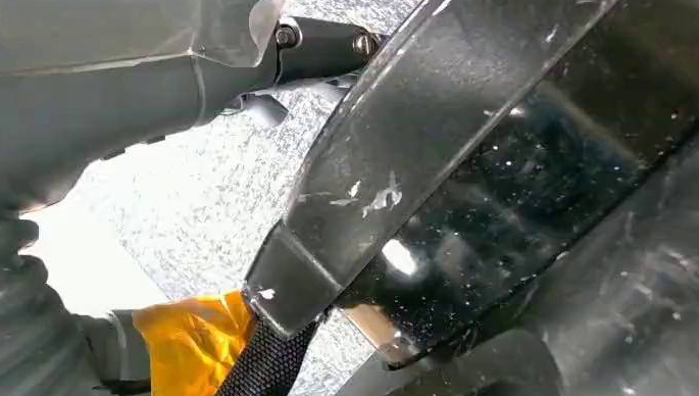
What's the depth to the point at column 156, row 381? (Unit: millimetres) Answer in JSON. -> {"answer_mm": 90}
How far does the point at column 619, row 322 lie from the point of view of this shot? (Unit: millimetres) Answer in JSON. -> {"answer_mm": 44}
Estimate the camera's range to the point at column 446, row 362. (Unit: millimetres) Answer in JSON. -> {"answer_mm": 63}
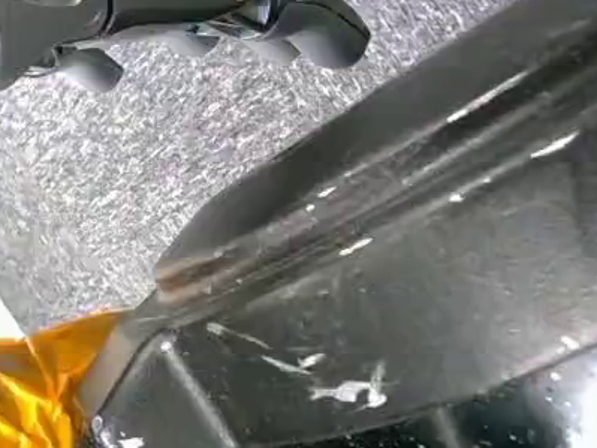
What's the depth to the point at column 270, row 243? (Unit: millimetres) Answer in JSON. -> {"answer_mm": 68}
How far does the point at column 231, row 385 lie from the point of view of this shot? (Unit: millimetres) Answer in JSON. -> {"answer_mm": 71}
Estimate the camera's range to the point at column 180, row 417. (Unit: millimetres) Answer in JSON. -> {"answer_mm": 74}
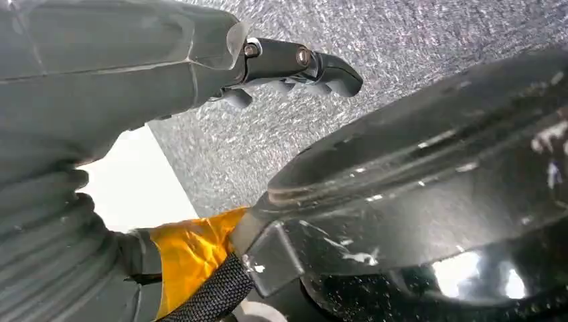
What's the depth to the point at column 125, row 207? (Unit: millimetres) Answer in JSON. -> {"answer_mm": 1355}
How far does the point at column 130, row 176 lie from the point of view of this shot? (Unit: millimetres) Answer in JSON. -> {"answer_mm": 1405}
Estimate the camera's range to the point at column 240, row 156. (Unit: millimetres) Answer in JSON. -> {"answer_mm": 1120}
